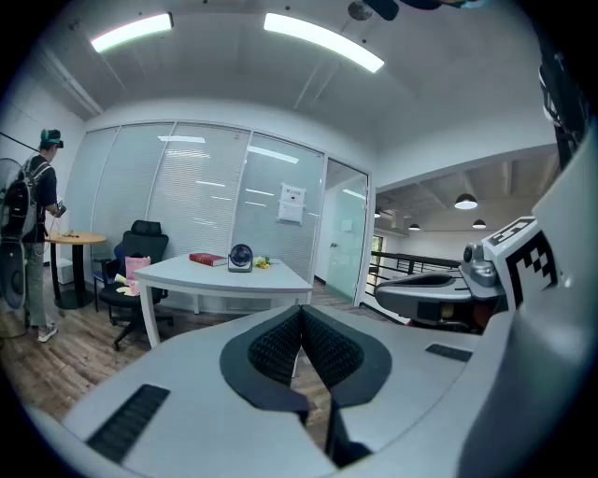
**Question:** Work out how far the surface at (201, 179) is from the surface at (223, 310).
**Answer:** 1.7 m

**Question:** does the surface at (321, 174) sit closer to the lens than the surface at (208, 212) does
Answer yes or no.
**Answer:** no

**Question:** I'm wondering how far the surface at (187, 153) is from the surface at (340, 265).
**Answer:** 3.1 m

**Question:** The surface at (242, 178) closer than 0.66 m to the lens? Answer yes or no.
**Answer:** no

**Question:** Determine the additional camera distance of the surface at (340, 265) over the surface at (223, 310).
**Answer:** 1.2 m

